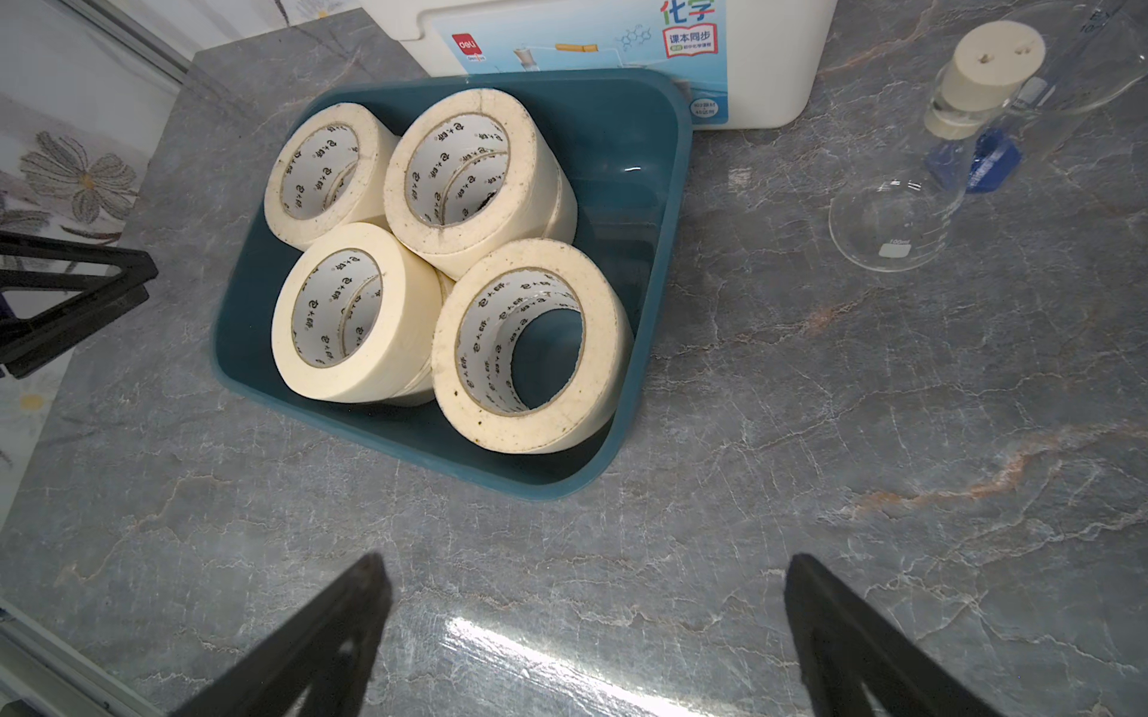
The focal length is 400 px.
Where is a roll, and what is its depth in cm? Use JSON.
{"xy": [536, 277], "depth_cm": 24.1}
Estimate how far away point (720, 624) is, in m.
0.228
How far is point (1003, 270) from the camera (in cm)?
22.2
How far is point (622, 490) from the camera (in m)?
0.263
